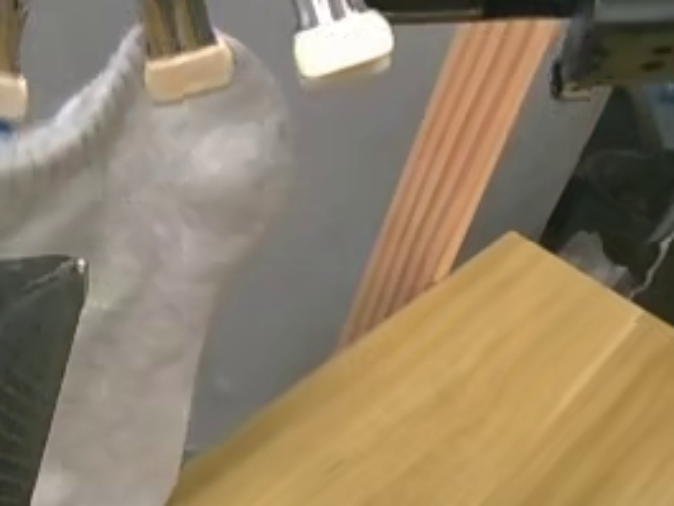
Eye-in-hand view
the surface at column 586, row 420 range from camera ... 49.7 centimetres
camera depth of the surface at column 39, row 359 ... 8.7 centimetres
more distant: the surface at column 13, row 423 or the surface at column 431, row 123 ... the surface at column 431, row 123
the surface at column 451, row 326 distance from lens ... 55.6 centimetres
